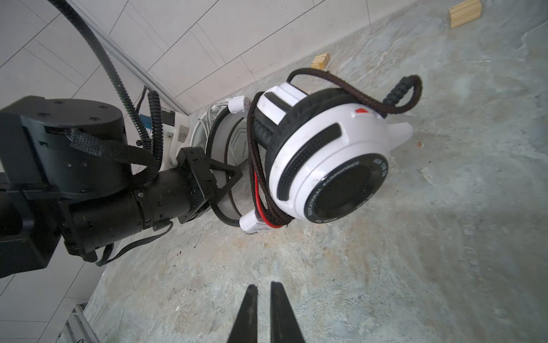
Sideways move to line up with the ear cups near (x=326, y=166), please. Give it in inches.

right by 1.6

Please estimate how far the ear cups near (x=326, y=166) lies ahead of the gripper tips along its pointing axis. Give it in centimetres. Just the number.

5.3

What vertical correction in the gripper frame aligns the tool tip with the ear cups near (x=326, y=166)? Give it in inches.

up by 1.6

